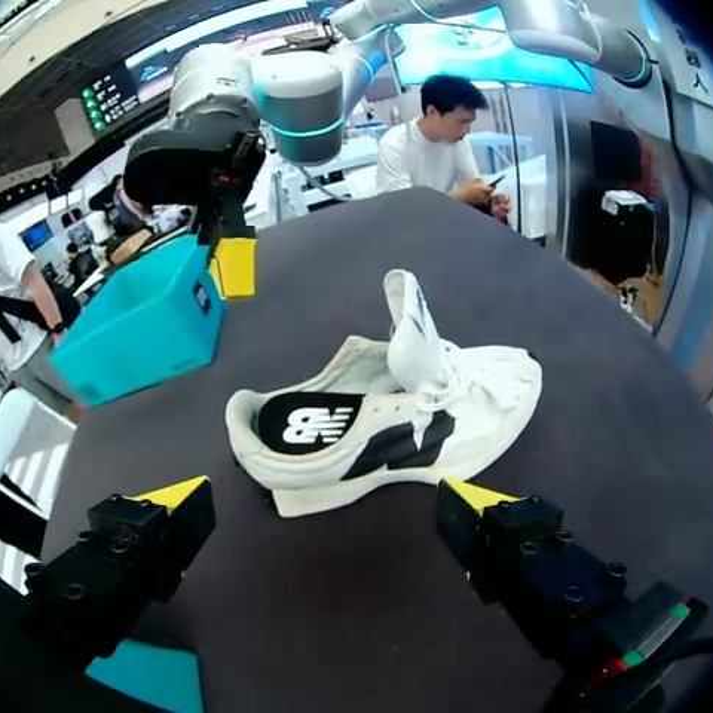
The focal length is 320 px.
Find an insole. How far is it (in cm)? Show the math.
Pixel: (297, 424)
Opposite edges: (310, 392), (310, 452)
Size in the image = 452 − 392 = 60 px
Actual size ≈ 4.9 cm
Depth = focal length × actual size ÷ size in the image = 320 × 4.9 ÷ 60 = 26.1 cm
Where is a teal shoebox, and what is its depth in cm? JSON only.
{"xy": [149, 327], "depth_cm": 41.0}
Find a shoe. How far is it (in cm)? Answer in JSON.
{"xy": [410, 409], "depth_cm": 21.5}
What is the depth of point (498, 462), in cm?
24.8
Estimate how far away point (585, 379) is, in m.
0.27
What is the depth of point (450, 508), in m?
0.09
